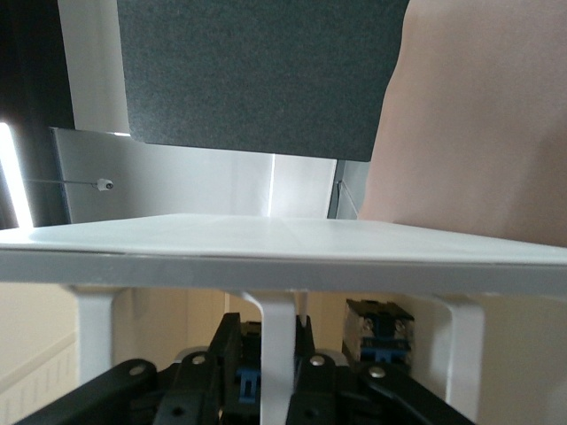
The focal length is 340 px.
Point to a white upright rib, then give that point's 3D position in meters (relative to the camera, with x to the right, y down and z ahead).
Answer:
(276, 344), at (-0.003, 0.044, 0.118)

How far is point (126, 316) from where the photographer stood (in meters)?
0.129

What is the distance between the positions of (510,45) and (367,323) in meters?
0.232

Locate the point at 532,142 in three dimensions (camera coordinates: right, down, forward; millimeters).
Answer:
(163, -48, 224)

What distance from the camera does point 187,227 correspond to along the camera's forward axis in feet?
0.733

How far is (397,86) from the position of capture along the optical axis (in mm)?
473

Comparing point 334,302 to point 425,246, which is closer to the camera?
point 425,246

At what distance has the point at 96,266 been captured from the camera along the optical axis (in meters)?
0.111

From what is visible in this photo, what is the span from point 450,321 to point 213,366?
89mm

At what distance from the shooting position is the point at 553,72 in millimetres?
212

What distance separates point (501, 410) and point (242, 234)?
18.5 centimetres

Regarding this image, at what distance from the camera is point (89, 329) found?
11.6cm

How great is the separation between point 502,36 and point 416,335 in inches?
9.42

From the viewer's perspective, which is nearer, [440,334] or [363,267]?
[363,267]

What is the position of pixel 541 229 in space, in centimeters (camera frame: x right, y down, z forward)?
(15.9, 0.8, 21.2)

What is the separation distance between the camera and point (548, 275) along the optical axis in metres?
0.120

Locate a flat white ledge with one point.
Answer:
(284,240)

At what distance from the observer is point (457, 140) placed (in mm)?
314

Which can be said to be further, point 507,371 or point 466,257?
point 507,371
